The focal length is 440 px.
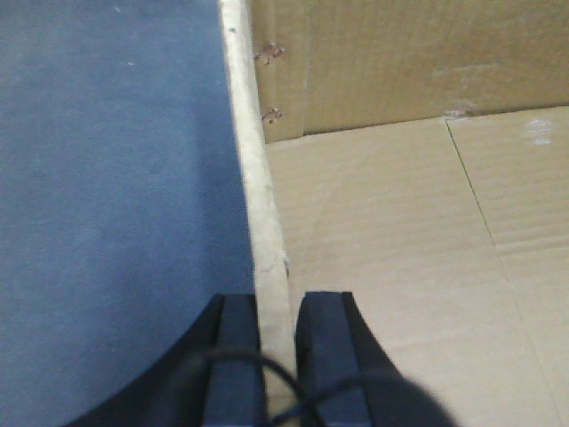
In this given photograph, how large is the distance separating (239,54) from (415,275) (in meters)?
0.21

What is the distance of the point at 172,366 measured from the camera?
8.0cm

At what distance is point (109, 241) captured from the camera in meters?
0.47

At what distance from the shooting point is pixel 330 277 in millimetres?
293

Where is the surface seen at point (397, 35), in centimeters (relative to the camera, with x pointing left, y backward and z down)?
(-7.2, -26.4, -9.5)

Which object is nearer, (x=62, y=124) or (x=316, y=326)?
(x=316, y=326)

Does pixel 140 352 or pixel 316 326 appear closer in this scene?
pixel 316 326

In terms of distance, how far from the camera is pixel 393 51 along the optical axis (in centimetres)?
27.7

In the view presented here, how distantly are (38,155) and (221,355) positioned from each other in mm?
532

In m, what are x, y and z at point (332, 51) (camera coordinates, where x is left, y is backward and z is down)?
(-0.033, -0.265, -0.086)

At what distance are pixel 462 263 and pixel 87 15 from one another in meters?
0.65

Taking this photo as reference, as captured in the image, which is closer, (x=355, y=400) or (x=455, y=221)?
(x=355, y=400)

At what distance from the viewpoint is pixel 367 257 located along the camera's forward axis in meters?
0.30

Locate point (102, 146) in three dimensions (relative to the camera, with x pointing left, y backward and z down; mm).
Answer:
(214, -540, -58)

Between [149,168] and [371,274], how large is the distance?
1.035 ft

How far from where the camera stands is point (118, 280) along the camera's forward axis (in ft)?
1.45

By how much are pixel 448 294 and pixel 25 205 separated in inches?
17.54

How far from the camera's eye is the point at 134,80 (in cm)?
60.7

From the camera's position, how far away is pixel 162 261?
44.7cm

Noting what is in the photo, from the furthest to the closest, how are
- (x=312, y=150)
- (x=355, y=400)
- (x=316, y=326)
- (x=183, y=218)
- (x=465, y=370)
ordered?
(x=183, y=218)
(x=312, y=150)
(x=465, y=370)
(x=316, y=326)
(x=355, y=400)

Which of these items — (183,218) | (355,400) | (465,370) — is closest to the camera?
(355,400)

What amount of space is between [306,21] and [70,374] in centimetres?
35.8

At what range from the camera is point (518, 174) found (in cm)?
32.1
